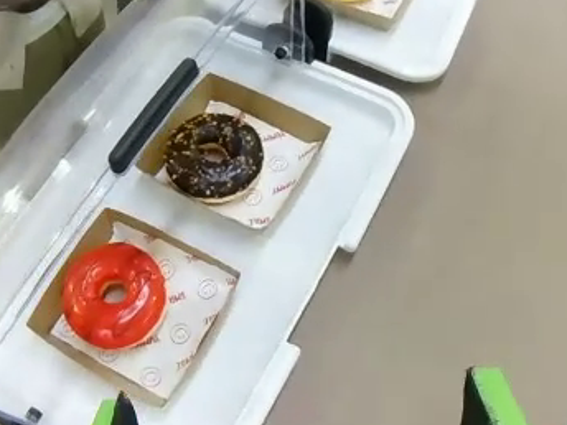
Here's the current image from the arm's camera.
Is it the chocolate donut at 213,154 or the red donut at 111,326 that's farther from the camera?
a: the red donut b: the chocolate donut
b
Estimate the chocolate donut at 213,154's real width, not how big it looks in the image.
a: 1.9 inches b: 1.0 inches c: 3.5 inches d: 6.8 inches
c
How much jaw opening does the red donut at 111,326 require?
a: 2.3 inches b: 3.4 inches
b
